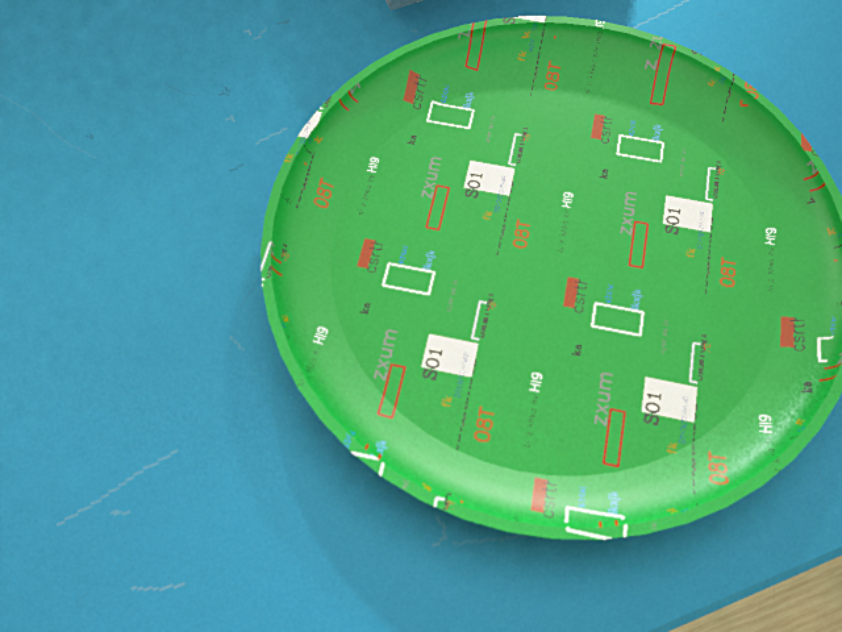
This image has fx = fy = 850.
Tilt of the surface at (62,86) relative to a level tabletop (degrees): 0 degrees
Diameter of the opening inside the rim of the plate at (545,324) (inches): 6.6 inches
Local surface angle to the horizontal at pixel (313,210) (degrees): 24 degrees
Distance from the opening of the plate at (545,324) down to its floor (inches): 0.4 inches
